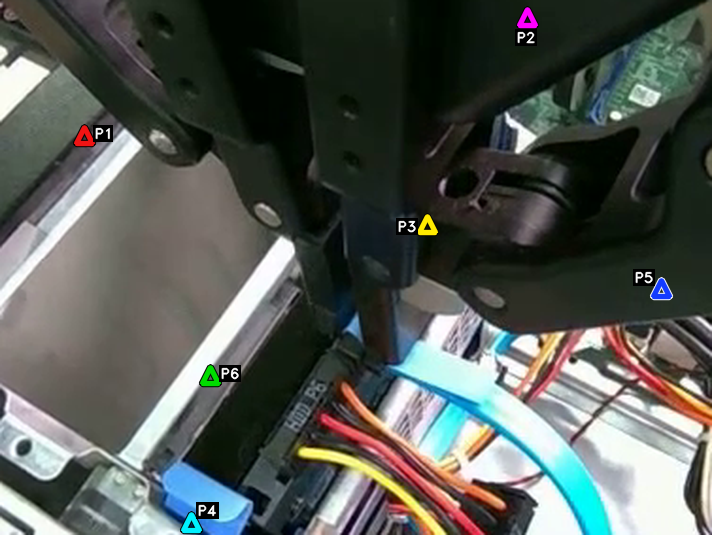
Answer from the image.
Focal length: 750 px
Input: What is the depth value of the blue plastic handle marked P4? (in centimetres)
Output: about 14.2 cm
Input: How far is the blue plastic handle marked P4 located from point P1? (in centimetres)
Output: about 8.5 cm
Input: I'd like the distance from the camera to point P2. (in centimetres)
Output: about 7.1 cm
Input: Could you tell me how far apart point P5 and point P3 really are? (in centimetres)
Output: about 3.8 cm
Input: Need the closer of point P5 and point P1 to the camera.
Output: point P5
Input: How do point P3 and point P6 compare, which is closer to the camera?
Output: point P3
